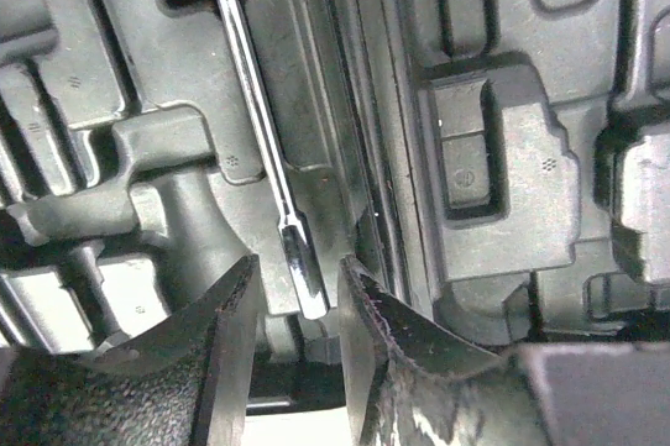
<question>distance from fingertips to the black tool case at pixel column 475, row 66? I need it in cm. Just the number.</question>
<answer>8</answer>
